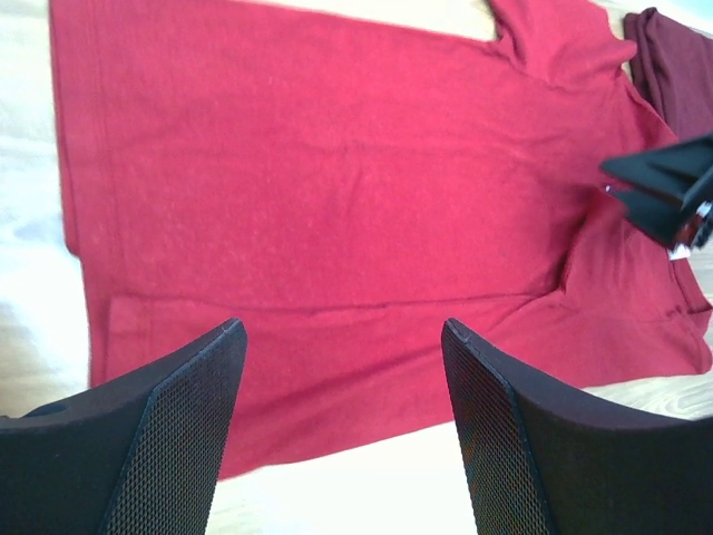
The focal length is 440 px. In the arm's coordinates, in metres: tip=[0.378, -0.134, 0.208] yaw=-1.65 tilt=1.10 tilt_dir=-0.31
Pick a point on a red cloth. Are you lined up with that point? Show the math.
Red cloth: pixel (338, 183)
Spot straight below the gripper: (245, 340)
Offset right in the picture ≈ 0.069 m
Offset up in the picture ≈ 0.131 m
Picture right, in the arm's axes = (cos(yaw), sin(yaw)) = (cos(-1.65), sin(-1.65)) = (-0.079, -0.997)
Picture up, in the arm's axes = (-sin(yaw), cos(yaw)) = (0.997, -0.079)
Move = offset right · picture right + offset up · picture up = 0.069 · (-0.079, -0.997) + 0.131 · (0.997, -0.079) = (0.125, -0.079) m
New position = tip + move = (0.378, -0.134) + (0.125, -0.079) = (0.503, -0.213) m
Distance to move = √(0.125² + (-0.079)²) = 0.148 m
Lined up (within 0.02 m)? 0.148 ≥ 0.02, so no
